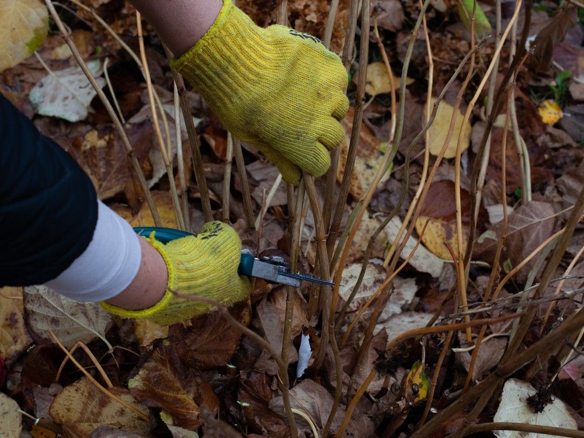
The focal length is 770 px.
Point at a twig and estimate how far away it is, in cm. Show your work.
Pixel: (500, 245)
Edge pixels: (462, 391), (512, 93)
Apparent size = sqrt((512 - 462)^2 + (391 - 93)^2) = 302 px
Actual size ≈ 32.2 cm
Depth = focal length * actual size / apparent size = 770 * 32.2 / 302 = 82.1 cm
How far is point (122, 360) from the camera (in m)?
0.90
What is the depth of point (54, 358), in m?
0.90
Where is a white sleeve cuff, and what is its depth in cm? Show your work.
Pixel: (102, 261)
Edge pixels: (75, 299), (129, 223)
Apparent size = sqrt((129 - 75)^2 + (299 - 223)^2) = 93 px
Actual size ≈ 8.1 cm
Depth = focal length * actual size / apparent size = 770 * 8.1 / 93 = 67.1 cm
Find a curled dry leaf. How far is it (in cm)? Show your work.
Pixel: (173, 388)
Edge pixels: (144, 363), (201, 420)
Apparent size = sqrt((201 - 144)^2 + (420 - 363)^2) = 81 px
Actual size ≈ 8.5 cm
Depth = focal length * actual size / apparent size = 770 * 8.5 / 81 = 80.8 cm
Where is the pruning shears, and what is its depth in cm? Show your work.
Pixel: (247, 261)
Edge pixels: (135, 226), (332, 284)
Apparent size = sqrt((332 - 135)^2 + (284 - 226)^2) = 205 px
Actual size ≈ 20.6 cm
Depth = focal length * actual size / apparent size = 770 * 20.6 / 205 = 77.4 cm
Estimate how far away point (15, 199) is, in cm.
61.3
